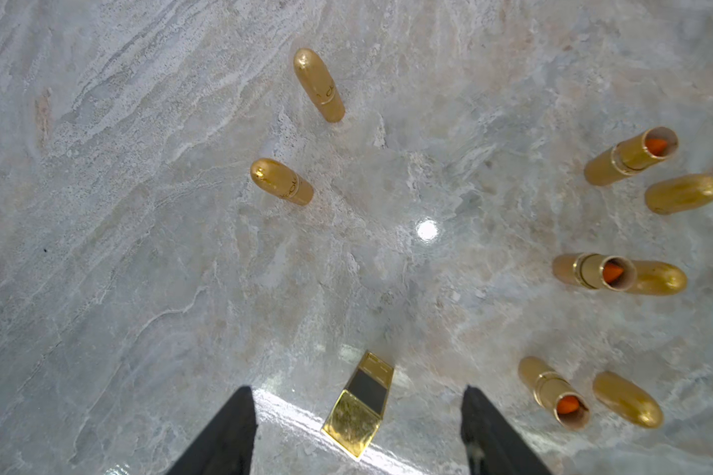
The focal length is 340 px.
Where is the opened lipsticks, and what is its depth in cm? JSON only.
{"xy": [629, 154], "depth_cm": 18.2}
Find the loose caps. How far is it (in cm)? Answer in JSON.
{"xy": [684, 193], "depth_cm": 19.1}
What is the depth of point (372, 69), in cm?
26.4
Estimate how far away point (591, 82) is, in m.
0.23
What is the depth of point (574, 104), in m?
0.23
